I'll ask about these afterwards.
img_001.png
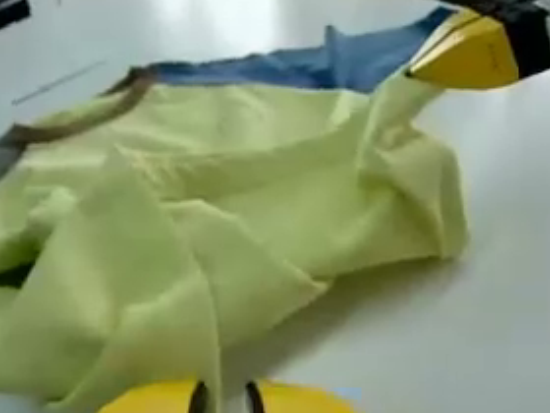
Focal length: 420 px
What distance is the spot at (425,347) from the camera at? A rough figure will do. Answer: 15cm from the camera.
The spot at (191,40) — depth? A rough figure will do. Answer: Somewhere near 43cm.
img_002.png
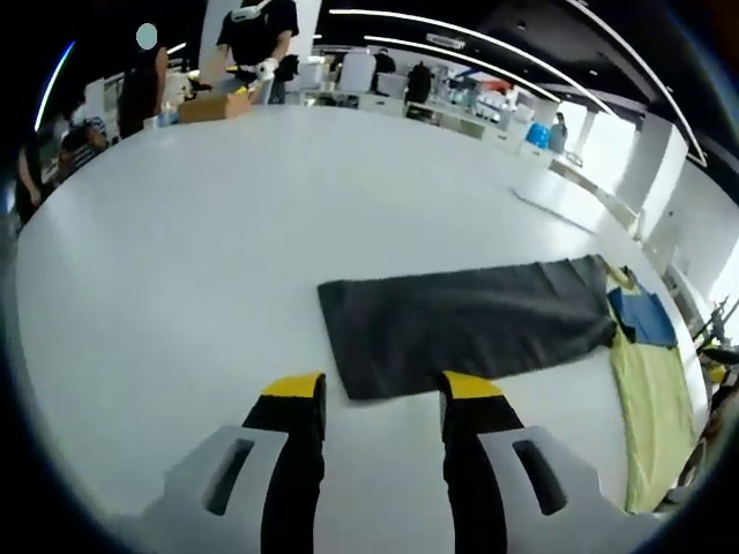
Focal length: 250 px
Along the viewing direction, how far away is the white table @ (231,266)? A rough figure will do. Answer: 18cm.
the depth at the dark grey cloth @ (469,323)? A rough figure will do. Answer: I'd say 17cm.
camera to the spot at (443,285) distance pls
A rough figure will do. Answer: I'd say 19cm.
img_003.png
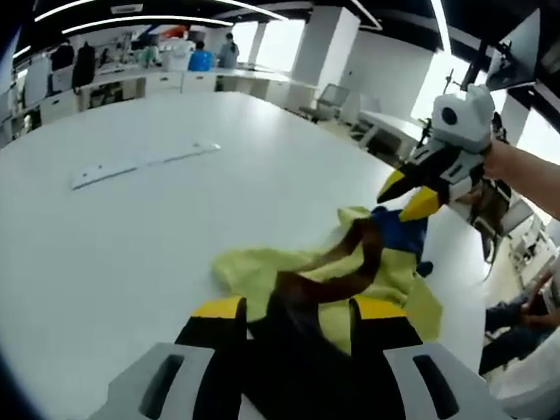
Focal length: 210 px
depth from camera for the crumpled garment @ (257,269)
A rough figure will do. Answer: Depth: 18cm.
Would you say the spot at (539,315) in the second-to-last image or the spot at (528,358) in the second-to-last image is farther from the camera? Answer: The spot at (539,315) in the second-to-last image sits farther back.
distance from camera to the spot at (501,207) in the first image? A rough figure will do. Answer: Looks like 20cm.
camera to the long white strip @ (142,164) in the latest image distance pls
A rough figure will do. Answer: 30cm.
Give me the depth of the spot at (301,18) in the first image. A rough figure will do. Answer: It's about 46cm away.
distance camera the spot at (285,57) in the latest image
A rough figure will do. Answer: 414cm or so.
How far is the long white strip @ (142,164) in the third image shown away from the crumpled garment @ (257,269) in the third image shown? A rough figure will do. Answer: Close to 27cm.
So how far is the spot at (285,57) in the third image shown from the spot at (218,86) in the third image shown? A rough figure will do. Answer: Around 280cm.
